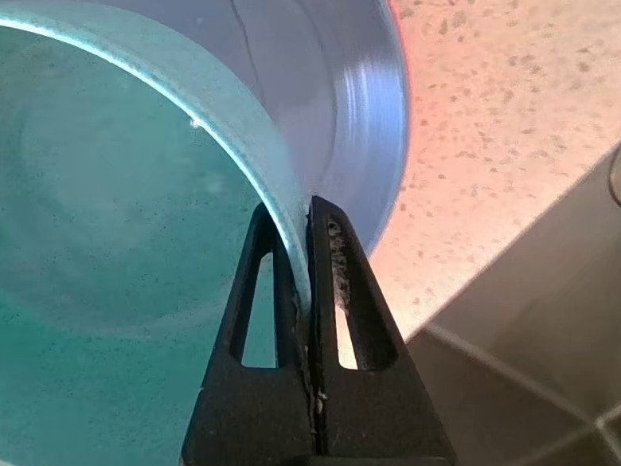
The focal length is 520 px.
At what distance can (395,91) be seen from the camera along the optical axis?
0.649ft

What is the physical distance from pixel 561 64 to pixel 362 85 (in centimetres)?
9.0

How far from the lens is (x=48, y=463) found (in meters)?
0.153

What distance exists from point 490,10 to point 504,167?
7.1cm

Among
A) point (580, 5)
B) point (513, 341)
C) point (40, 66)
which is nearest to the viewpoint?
point (40, 66)

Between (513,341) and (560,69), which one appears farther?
(513,341)

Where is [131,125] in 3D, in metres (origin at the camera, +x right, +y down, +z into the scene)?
(-0.060, -0.036, 0.169)

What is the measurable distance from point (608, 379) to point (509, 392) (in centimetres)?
12.9

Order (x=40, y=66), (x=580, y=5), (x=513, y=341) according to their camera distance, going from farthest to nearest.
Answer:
(x=513, y=341)
(x=580, y=5)
(x=40, y=66)

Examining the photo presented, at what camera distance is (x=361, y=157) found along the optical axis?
21.4 centimetres

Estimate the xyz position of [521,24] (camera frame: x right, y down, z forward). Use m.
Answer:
(0.083, -0.083, 0.218)

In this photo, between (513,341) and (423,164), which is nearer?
(423,164)

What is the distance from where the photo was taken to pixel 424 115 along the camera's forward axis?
0.231 metres

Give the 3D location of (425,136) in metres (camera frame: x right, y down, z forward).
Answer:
(0.050, -0.043, 0.236)

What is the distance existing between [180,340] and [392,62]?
129mm

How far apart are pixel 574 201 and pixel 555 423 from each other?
12.46 inches

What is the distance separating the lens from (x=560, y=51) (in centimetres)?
22.7

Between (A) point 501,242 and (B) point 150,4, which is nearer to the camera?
(B) point 150,4

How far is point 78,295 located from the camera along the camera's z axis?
0.190 m

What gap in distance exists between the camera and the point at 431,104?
0.228 metres

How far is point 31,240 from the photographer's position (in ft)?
0.596

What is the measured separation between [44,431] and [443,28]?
210mm

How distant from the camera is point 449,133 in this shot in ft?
0.777
